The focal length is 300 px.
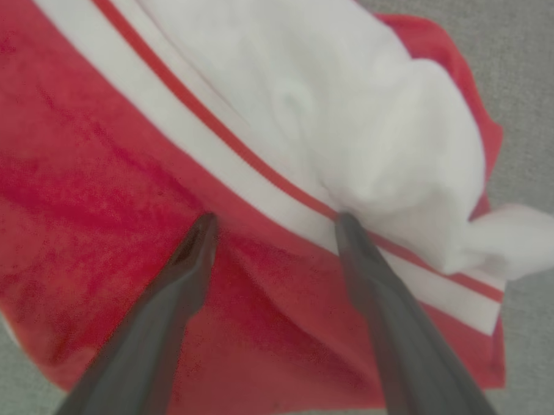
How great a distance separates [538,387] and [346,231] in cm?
13.4

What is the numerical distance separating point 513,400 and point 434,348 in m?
0.122

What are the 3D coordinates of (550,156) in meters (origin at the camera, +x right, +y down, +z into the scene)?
(0.130, -0.024, 0.133)

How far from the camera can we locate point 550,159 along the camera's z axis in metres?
0.133

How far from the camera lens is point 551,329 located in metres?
0.131

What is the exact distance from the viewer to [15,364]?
0.421ft

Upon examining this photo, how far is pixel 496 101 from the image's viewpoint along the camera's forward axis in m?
0.132

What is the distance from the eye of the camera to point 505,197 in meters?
0.131

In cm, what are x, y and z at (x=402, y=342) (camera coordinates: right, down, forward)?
(2.6, 2.8, 6.2)

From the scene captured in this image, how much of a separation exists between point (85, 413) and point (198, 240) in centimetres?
4.8

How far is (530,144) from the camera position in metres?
0.132

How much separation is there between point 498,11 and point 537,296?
0.138m

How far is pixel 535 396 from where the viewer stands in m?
0.131

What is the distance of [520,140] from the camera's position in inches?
5.21

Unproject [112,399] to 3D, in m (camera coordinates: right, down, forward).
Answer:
(-0.030, 0.035, 0.054)

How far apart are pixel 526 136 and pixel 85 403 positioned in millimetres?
184

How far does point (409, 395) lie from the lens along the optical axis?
0.183 feet
